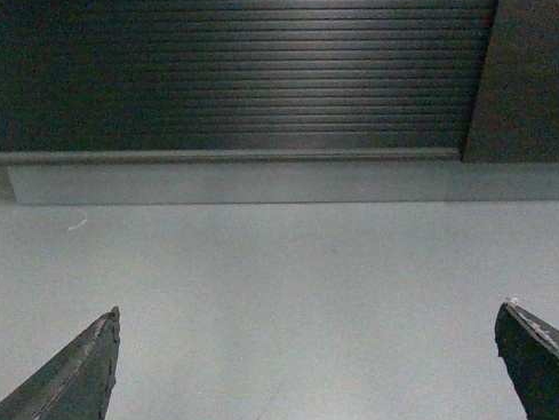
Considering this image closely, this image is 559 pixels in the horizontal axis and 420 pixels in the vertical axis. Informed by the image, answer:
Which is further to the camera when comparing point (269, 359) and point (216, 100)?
point (216, 100)

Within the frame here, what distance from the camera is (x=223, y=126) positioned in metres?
1.168

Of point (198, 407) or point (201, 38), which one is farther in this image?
point (201, 38)

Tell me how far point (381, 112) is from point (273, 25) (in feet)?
1.124

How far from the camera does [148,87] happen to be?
1097 millimetres

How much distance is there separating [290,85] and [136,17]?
1.272 feet

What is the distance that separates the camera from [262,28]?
107.4 cm

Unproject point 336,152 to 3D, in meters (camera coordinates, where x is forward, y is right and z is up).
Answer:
(1.242, 0.152, 0.154)

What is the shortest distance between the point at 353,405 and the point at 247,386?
0.177 m

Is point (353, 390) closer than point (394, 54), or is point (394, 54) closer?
point (353, 390)

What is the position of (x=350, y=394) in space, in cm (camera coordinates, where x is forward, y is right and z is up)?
(75.8, 11.7, -30.6)

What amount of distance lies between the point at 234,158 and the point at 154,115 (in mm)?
235

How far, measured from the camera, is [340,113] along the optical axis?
1.174 metres

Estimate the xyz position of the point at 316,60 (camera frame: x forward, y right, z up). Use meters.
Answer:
(1.118, 0.087, 0.362)

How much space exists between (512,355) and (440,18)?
1138mm

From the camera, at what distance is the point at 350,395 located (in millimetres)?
756

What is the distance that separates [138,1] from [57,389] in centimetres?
107.3

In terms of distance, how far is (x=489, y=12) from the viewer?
1.040 meters

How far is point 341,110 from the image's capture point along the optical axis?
1171mm

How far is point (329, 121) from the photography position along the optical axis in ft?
3.875

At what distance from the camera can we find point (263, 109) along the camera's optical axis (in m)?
1.168
